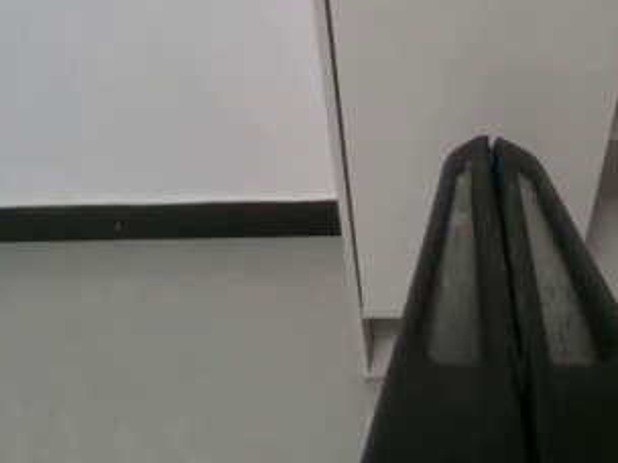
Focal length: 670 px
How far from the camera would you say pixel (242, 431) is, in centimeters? Looks like 79.2 centimeters.
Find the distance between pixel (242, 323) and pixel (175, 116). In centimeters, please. Looks like 27.5 centimeters.
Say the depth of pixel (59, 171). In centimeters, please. It's about 94.6 centimeters away.
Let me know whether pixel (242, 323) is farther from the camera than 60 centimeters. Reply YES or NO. YES
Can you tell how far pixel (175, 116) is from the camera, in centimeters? That's 85.9 centimeters.
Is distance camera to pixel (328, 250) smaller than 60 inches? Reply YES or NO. YES
